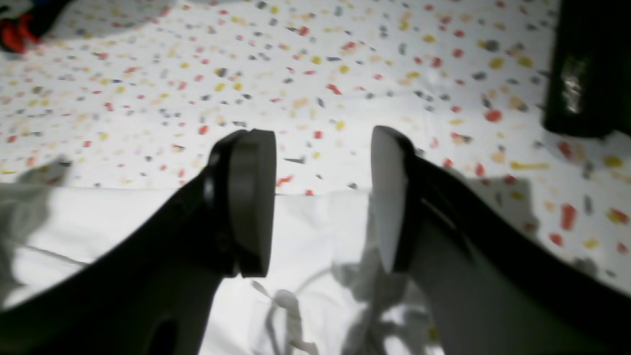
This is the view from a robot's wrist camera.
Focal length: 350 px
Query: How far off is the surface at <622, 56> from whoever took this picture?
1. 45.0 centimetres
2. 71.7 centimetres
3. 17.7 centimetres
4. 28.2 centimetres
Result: 4. 28.2 centimetres
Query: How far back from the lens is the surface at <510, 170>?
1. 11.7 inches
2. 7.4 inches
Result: 1. 11.7 inches
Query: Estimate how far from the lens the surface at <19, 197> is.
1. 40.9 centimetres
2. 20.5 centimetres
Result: 1. 40.9 centimetres
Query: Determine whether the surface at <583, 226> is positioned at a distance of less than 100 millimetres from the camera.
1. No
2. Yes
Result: 1. No
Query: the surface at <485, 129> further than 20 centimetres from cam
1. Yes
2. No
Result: 1. Yes
